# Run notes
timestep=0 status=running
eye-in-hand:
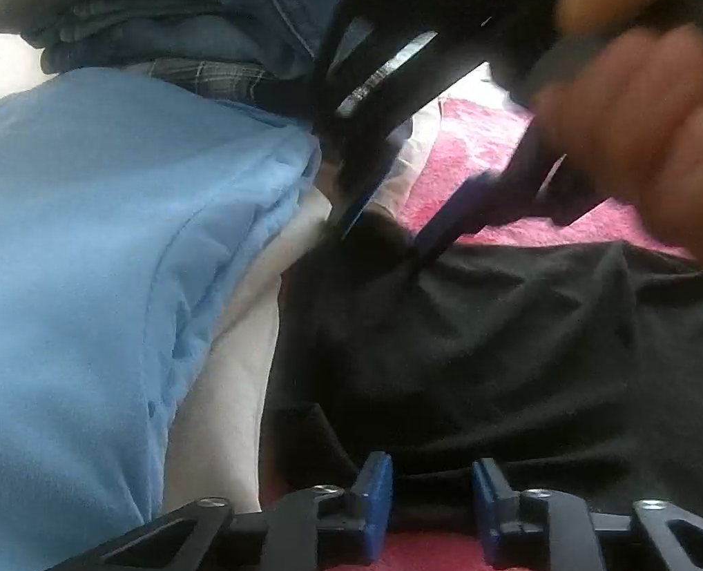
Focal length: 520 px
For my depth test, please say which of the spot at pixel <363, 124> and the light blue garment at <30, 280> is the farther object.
the spot at pixel <363, 124>
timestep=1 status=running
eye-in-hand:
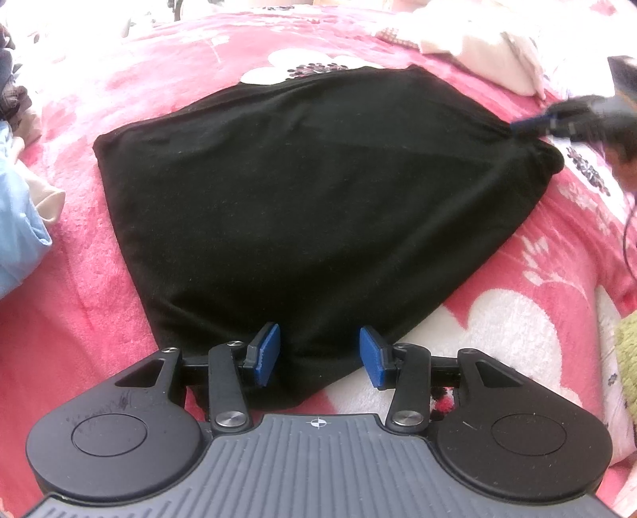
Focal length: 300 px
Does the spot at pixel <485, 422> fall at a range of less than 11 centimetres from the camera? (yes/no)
yes
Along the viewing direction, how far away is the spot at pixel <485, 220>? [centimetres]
21.3 centimetres
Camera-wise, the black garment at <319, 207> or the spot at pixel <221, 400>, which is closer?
the spot at pixel <221, 400>
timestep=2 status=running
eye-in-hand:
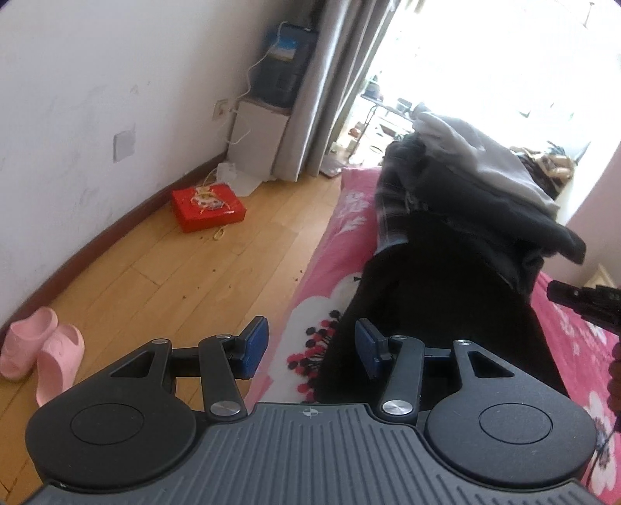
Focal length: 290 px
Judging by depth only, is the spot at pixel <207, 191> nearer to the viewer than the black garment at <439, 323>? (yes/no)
no
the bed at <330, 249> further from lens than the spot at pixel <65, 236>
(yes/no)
no
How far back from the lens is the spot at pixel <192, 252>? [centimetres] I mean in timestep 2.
88.3 centimetres
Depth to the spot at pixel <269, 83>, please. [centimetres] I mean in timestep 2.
109.5 centimetres
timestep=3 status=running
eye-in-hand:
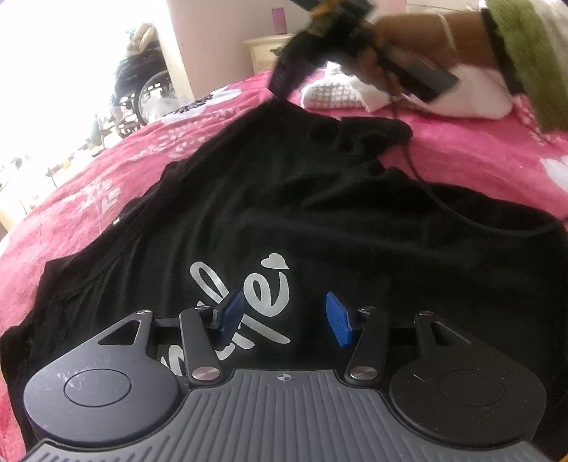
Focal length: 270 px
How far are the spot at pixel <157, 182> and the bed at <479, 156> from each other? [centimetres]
40.1 centimetres
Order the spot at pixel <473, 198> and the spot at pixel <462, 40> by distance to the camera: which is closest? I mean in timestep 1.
the spot at pixel <473, 198>
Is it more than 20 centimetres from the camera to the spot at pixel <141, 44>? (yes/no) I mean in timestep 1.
yes
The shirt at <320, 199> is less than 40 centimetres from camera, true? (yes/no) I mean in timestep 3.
yes
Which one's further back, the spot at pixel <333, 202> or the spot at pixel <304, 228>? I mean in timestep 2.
the spot at pixel <333, 202>
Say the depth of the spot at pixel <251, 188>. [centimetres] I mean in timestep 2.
123.4 centimetres
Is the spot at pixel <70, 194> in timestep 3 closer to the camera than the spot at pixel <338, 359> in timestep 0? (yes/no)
no
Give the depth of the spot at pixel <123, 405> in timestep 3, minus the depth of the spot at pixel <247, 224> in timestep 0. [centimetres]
-11.1 centimetres
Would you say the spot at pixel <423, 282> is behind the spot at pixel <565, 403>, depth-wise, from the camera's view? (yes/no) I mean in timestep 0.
yes
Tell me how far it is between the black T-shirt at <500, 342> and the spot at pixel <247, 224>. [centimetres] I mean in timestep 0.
11.1 centimetres
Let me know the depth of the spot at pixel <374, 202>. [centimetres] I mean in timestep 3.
20.7 centimetres
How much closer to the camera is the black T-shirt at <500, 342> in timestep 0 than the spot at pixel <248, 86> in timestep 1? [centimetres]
6.4 centimetres
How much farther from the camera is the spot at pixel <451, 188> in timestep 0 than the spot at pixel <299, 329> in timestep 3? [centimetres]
14.7 centimetres
